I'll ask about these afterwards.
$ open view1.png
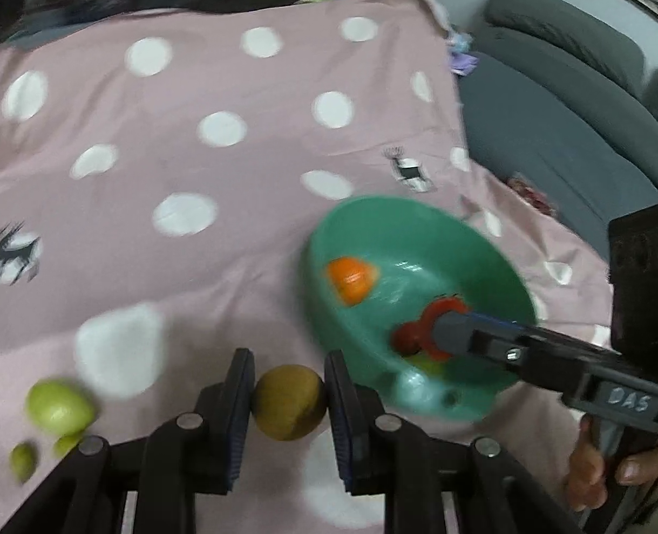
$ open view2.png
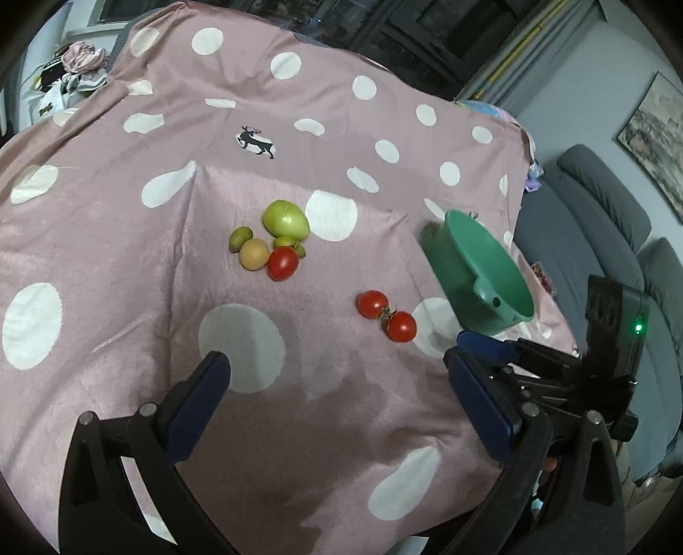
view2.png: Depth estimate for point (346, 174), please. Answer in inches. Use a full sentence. The range from the camera to point (346, 174) is 16.9 inches.
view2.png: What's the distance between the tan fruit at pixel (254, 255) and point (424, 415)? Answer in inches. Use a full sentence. Measured point to point, the tan fruit at pixel (254, 255) and point (424, 415) are 7.9 inches apart.
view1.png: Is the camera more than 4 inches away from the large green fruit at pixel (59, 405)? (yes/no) yes
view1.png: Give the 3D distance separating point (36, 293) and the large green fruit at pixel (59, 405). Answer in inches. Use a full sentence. A string stretched from point (36, 293) to the large green fruit at pixel (59, 405) would measure 5.0 inches.
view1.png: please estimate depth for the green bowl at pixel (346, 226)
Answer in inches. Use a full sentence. Looking through the camera, the green bowl at pixel (346, 226) is about 11.6 inches away.
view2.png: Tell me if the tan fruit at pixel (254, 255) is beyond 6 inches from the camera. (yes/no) yes
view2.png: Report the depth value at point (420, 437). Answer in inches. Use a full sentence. Relative to the camera, point (420, 437) sits at a depth of 6.3 inches.
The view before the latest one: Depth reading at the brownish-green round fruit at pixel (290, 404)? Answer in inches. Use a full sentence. The range from the camera to the brownish-green round fruit at pixel (290, 404) is 3.9 inches.
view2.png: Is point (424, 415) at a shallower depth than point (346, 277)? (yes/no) yes
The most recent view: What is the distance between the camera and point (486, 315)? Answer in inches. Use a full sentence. Point (486, 315) sits 11.0 inches from the camera.
